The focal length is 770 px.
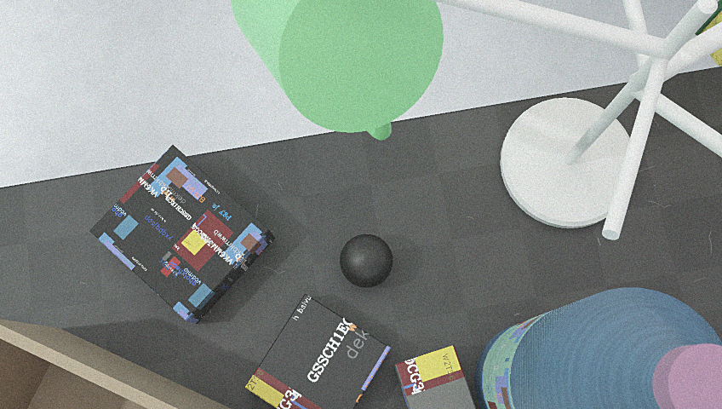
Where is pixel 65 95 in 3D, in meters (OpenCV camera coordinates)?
(-0.608, -0.225, 1.591)

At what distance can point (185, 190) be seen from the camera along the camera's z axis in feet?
1.881

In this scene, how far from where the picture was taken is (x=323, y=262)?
0.597 m

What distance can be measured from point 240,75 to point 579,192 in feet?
3.657

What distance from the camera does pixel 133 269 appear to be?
22.09 inches

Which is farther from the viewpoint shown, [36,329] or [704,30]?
[704,30]

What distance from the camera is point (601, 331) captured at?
12.96 inches

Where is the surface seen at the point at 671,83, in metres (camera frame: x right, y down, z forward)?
(0.250, -0.097, 0.623)

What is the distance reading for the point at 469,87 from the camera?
1579mm

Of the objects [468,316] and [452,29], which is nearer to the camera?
[468,316]

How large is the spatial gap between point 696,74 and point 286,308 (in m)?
0.377

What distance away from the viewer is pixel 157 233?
1.859 ft

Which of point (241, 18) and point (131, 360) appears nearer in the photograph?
point (241, 18)

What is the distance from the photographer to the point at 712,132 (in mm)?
429

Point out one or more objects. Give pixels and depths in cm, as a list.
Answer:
- mug (346, 56): 38.0 cm
- box (183, 234): 56.6 cm
- ball (366, 261): 55.7 cm

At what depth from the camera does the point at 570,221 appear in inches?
23.09

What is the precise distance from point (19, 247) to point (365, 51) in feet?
1.198
